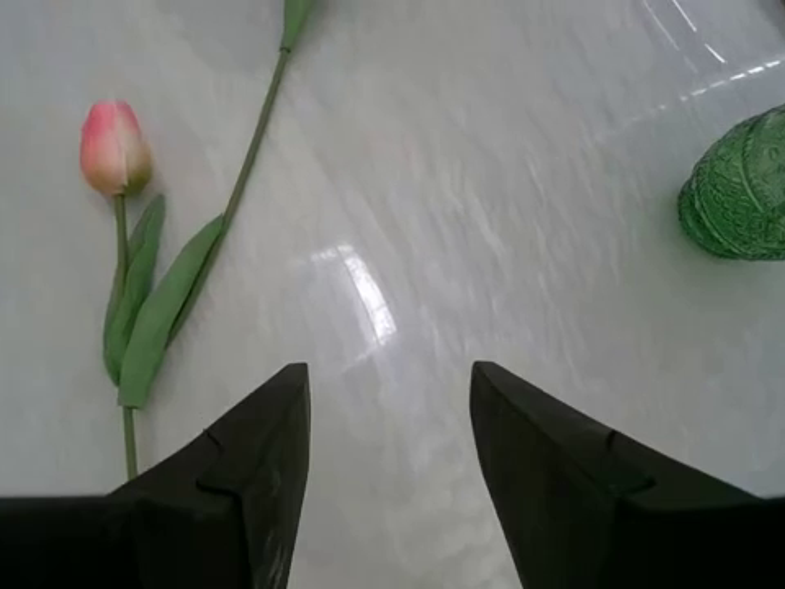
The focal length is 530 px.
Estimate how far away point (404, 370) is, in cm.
26.2
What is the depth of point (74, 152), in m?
0.28
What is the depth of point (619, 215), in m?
0.29
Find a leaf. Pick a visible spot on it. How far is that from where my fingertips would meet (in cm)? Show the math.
Where the fingertips would meet: at (389, 389), depth: about 10.9 cm
Leaf: at (161, 310), depth: about 24.9 cm
Forward = object depth - fingertip depth = 24.9 - 10.9 = 14.0 cm
Right of the fingertips: about -9.4 cm
Down from the fingertips: about -1.3 cm
Distance = sqrt(forward^2 + right^2 + down^2) = sqrt(14.0^2 + (-9.4)^2 + (-1.3)^2) = 16.9 cm
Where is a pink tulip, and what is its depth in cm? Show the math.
Pixel: (113, 148)
Edges: (116, 102), (116, 193)
Apparent span = 193 - 102 = 91 px
Real span: about 4.4 cm
Depth = focal length * real span / apparent span = 530 * 4.4 / 91 = 25.6 cm
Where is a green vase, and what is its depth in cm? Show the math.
Pixel: (767, 198)
Edges: (767, 113), (767, 259)
Apparent span = 259 - 113 = 146 px
Real span: about 6.9 cm
Depth = focal length * real span / apparent span = 530 * 6.9 / 146 = 25.0 cm
